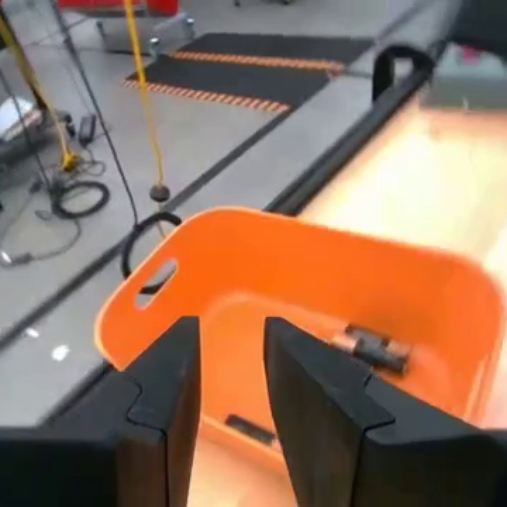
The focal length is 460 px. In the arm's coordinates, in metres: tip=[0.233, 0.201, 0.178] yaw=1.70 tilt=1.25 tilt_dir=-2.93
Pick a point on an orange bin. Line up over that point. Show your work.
Orange bin: pixel (266, 265)
Where the gripper would land: below the picture
Offset right in the picture ≈ 0.007 m
Offset up in the picture ≈ 0.188 m
Picture right, in the arm's axes = (cos(yaw), sin(yaw)) = (cos(1.70), sin(1.70)) = (-0.129, 0.992)
Picture up, in the arm's axes = (-sin(yaw), cos(yaw)) = (-0.992, -0.129)
Move = offset right × picture right + offset up × picture up = 0.007 × (-0.129, 0.992) + 0.188 × (-0.992, -0.129) = (-0.187, -0.017) m
New position = tip + move = (0.233, 0.201) + (-0.187, -0.017) = (0.046, 0.184) m
Distance to move = √((-0.187)² + (-0.017)²) = 0.188 m
Lined up before the move (within 0.02 m)? 0.188 ≥ 0.02, so no
